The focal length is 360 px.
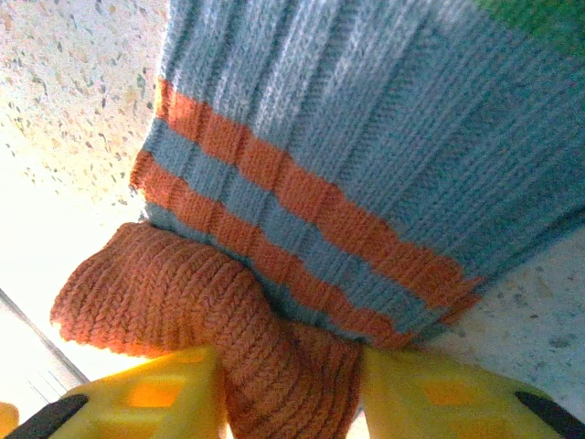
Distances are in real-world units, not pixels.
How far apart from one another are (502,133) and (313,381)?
0.060 meters

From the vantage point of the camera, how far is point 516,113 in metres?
0.053

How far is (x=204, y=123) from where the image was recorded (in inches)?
3.02

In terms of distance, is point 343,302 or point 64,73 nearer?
point 343,302

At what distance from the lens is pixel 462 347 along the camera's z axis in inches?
3.15

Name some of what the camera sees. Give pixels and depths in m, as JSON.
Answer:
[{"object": "teal sock", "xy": [366, 137], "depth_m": 0.063}]

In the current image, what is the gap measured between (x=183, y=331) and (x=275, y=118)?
0.052 meters

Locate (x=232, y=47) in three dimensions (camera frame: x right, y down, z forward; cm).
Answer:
(-1.2, -3.3, 6.7)

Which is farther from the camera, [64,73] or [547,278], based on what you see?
[64,73]

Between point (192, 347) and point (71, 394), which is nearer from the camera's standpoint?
point (71, 394)

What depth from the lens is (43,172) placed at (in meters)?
0.136

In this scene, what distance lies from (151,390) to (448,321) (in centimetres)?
6.4

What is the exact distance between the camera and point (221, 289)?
8.0 cm

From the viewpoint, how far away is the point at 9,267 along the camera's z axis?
19.1 centimetres

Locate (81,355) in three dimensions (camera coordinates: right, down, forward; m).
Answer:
(-0.113, 0.071, 0.189)

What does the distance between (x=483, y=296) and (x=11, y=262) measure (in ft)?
0.722

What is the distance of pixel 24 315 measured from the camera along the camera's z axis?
0.225 m

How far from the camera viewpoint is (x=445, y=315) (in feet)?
0.254
